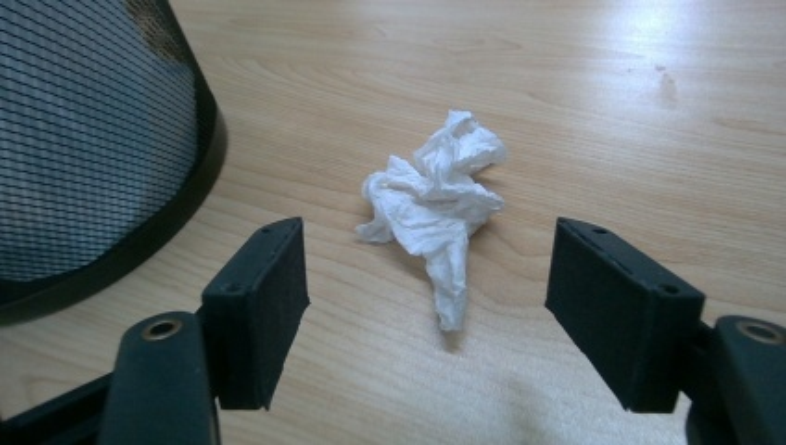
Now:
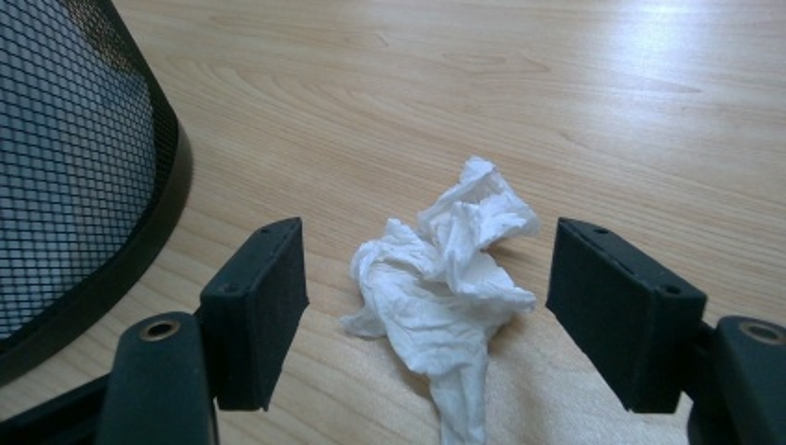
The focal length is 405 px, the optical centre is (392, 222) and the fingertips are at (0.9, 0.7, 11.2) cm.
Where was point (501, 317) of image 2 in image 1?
[478, 218]
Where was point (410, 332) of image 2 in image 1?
[409, 230]
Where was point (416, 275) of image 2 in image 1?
[413, 194]
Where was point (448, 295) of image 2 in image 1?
[437, 207]
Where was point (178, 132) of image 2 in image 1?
[216, 110]
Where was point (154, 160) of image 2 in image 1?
[199, 128]
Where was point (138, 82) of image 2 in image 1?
[186, 68]
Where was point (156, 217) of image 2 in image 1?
[200, 174]
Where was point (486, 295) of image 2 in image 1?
[463, 190]
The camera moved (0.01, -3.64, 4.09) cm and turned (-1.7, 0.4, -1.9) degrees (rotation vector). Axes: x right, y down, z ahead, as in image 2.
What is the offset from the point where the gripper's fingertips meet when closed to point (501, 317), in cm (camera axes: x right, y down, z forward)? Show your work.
Match in image 1: (478, 218)
Lens distortion: small
Without the rotation = (478, 218) rotated by (1.7, -0.4, 1.9) degrees = (475, 209)
Disparity in y = 209 - 317 = -108 px
Pixels from centre = 209 - 222 = -13 px
Depth = (focal length · move down - pixels from centre · move ahead) / disparity = (405 · (-3.64) - (-13) · 4.09) / (-108) = (-1474.2 - (-53.17)) / (-108) = -1421.03 / (-108) = 13.2 cm
Right of the camera = (x - centre x) · depth / focal length = (501 - 392) · 13.2 / 405 = 3.6 cm
Down from the camera = (y - centre y) · depth / focal length = (317 - 222) · 13.2 / 405 = 3.1 cm
From the fingertips = (right, down, depth) - fingertips = (3.6, 3.1, 13.2) - (0.9, 0.7, 11.2) = (2.7, 2.4, 2.0) cm
Would closing now pinch that exact spot? no
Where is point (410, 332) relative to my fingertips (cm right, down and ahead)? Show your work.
Match in image 1: (409, 230)
Lens distortion: small
Without the rotation = (409, 230) rotated by (1.7, -0.4, 1.9) degrees = (406, 218)
Disparity in y = 218 - 332 = -114 px
Pixels from centre = 218 - 222 = -4 px
Depth = (focal length · move down - pixels from centre · move ahead) / disparity = (405 · (-3.64) - (-4) · 4.09) / (-114) = (-1474.2 - (-16.36)) / (-114) = -1457.84 / (-114) = 12.8 cm
Right of the camera = (x - centre x) · depth / focal length = (410 - 392) · 12.8 / 405 = 0.6 cm
Down from the camera = (y - centre y) · depth / focal length = (332 - 222) · 12.8 / 405 = 3.5 cm
From the fingertips = (right, down, depth) - fingertips = (0.6, 3.5, 12.8) - (0.9, 0.7, 11.2) = (-0.3, 2.8, 1.6) cm
Would closing now pinch that exact spot? no
